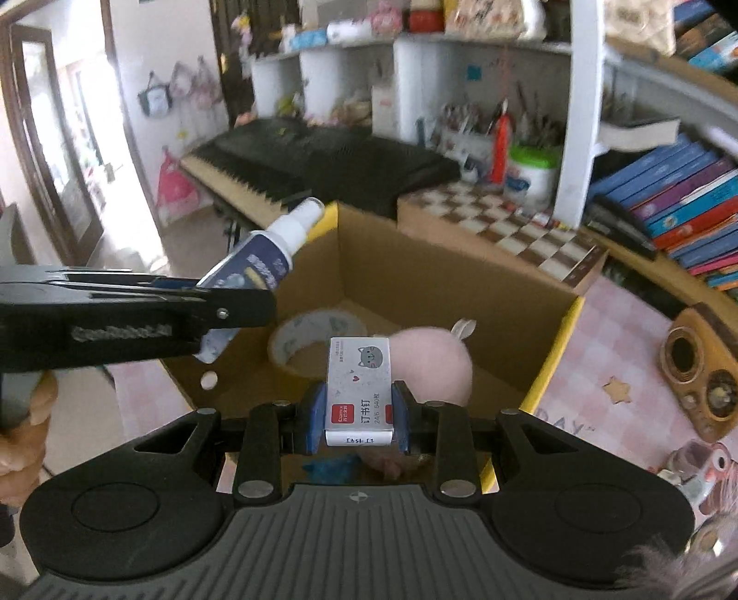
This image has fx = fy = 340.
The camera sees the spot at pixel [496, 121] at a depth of 59.5 cm.
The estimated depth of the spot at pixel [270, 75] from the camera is 107.4 cm.
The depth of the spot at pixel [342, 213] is 31.7 cm.
